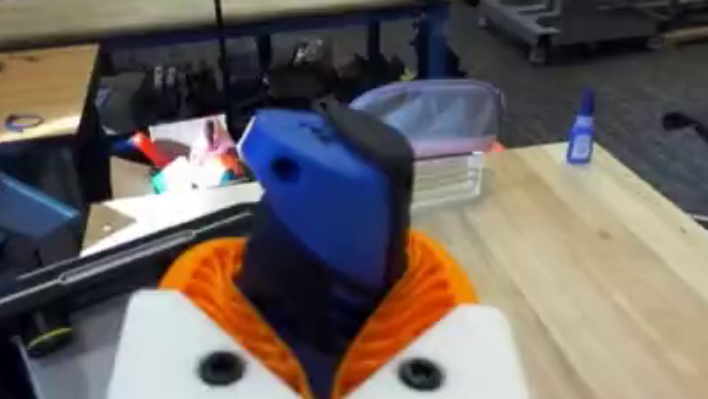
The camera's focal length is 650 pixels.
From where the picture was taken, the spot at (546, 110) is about 3.26 meters away.
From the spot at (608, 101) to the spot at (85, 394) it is 3.42 meters.
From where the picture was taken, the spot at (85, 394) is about 0.27 meters away.
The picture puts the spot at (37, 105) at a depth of 1.46 meters.
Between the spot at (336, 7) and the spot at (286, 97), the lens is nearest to the spot at (336, 7).
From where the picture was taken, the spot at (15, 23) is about 2.10 meters away.
